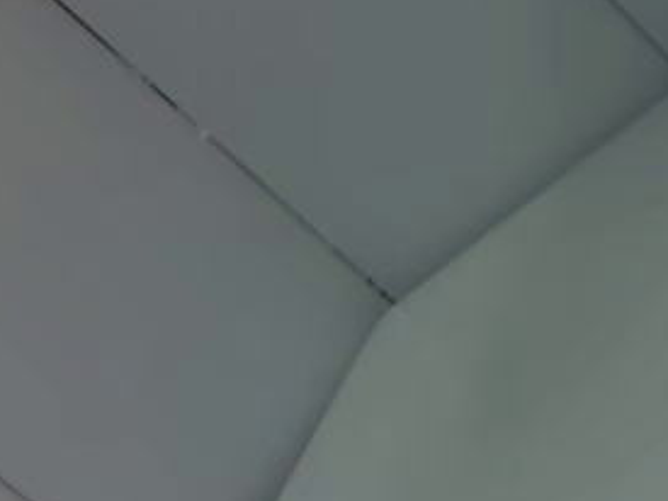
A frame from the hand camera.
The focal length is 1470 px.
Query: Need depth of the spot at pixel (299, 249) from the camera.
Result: About 133 centimeters.
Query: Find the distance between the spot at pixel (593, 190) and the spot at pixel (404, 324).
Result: About 25 centimeters.
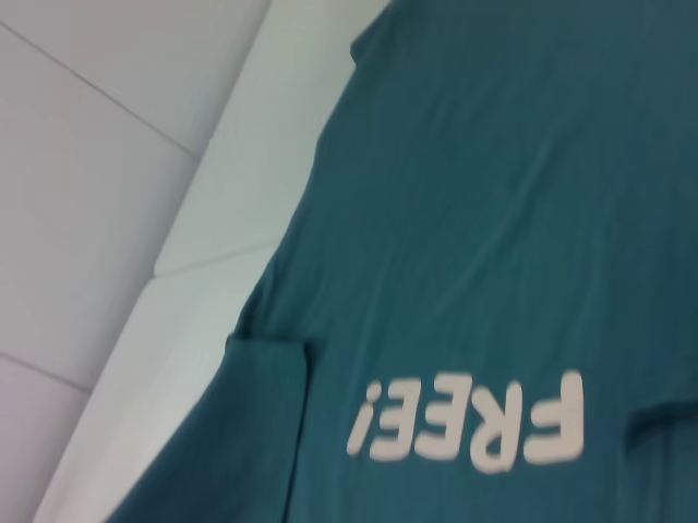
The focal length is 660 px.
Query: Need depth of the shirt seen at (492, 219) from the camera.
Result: About 46 centimeters.
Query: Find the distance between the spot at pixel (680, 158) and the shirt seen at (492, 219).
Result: About 13 centimeters.
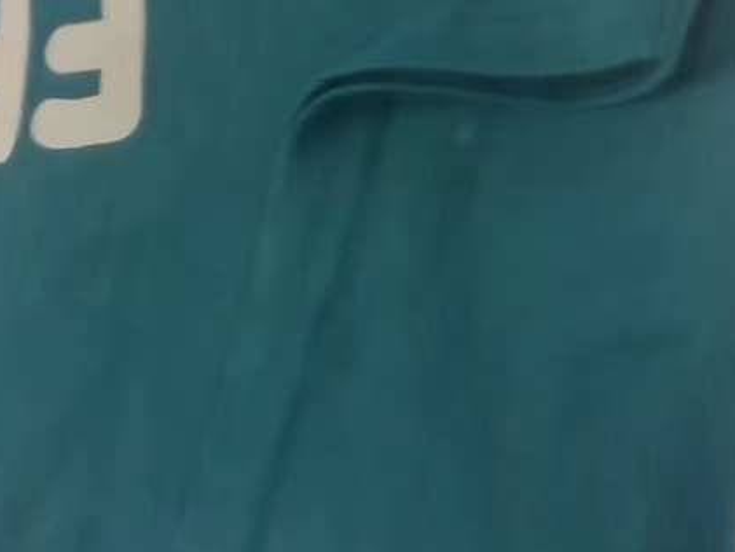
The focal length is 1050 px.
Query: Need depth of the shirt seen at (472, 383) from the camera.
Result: About 26 centimeters.
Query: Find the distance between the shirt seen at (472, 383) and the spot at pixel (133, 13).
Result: About 14 centimeters.
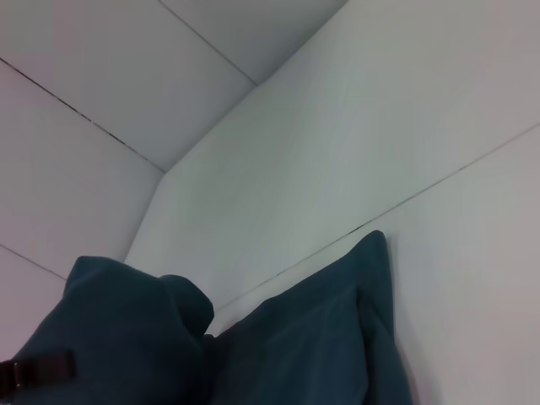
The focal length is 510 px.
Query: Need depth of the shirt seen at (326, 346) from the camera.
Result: About 42 centimeters.
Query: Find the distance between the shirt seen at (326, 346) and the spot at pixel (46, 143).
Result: About 94 centimeters.
